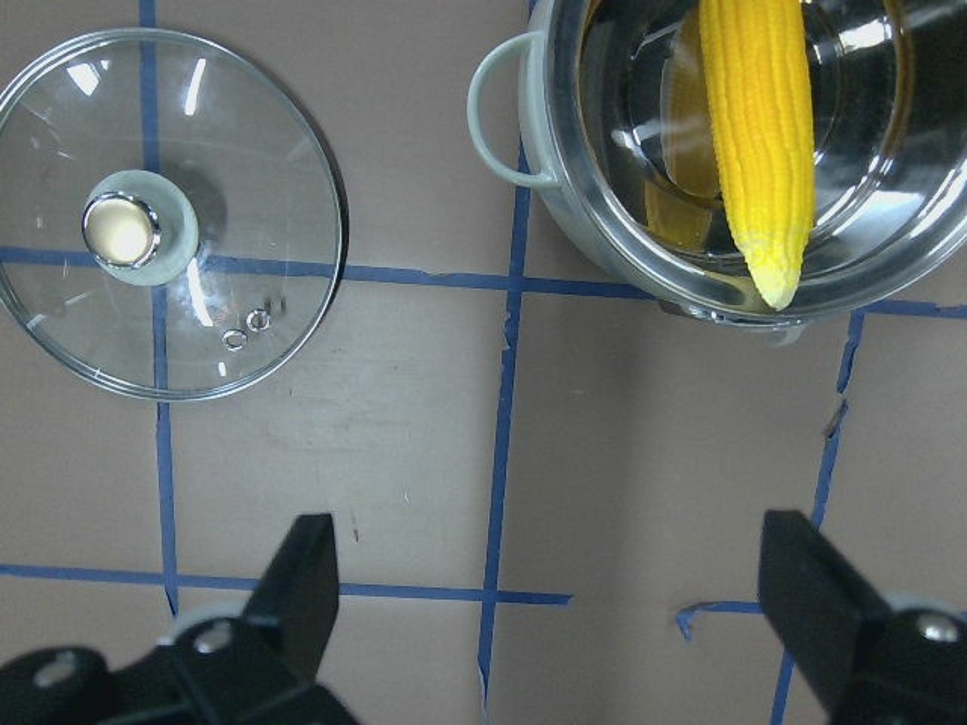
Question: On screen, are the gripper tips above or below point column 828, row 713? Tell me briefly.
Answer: In the photo, the gripper tips are above point column 828, row 713.

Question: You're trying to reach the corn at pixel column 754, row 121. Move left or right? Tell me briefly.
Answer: Right for the corn at pixel column 754, row 121.

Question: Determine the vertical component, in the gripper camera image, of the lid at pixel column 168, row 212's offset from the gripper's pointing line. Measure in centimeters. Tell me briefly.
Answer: Nudge it 7.1 centimeters up.

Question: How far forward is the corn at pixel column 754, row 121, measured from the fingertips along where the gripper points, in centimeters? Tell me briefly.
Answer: 21.7 centimeters in the pointing direction.

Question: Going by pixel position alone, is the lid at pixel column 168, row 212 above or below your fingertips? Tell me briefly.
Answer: In the photo, the lid at pixel column 168, row 212 is above the fingertips.

